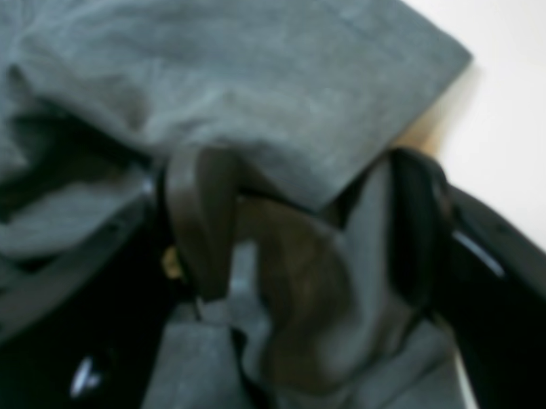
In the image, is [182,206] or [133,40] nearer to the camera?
[182,206]

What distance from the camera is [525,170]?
0.115m

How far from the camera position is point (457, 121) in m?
0.124

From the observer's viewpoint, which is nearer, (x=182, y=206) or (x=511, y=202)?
(x=182, y=206)

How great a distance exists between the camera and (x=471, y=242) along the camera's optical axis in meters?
0.072

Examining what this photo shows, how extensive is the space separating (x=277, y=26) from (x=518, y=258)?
99 mm

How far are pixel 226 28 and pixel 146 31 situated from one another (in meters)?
0.029

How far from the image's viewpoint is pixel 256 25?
123mm

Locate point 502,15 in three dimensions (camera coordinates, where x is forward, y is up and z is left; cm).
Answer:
(11.9, 6.5, -7.9)

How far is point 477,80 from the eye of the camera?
0.122 metres

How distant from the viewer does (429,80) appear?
0.356 ft

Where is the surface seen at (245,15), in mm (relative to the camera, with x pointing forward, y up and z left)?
(124, 63, 9)

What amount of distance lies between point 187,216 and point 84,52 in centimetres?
9.1

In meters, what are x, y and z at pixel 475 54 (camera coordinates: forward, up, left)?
(0.122, 0.052, -0.070)

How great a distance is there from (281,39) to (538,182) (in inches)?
3.78

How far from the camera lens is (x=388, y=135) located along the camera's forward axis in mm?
106

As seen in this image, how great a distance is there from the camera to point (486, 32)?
0.121m

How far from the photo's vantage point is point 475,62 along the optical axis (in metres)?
0.122
